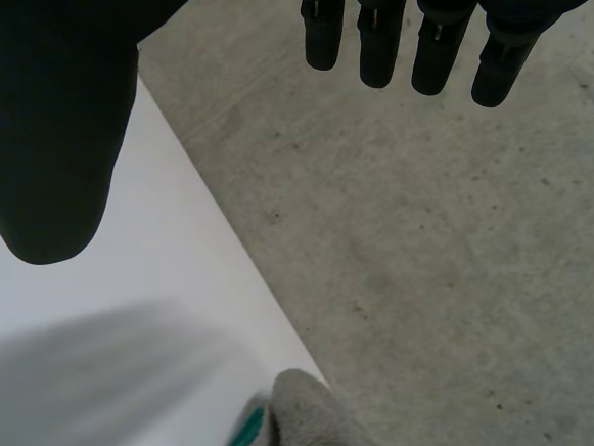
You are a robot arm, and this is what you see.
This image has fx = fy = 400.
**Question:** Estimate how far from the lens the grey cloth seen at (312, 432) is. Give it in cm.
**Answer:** around 22.6 centimetres

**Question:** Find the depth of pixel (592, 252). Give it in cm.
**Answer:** around 56.3 centimetres

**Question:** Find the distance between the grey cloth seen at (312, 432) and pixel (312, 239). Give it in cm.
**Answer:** around 44.7 centimetres

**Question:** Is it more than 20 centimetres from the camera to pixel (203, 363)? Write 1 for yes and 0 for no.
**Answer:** 1

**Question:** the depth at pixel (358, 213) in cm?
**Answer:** around 64.6 centimetres

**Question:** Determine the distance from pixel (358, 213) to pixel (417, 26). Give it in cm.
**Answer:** around 30.9 centimetres

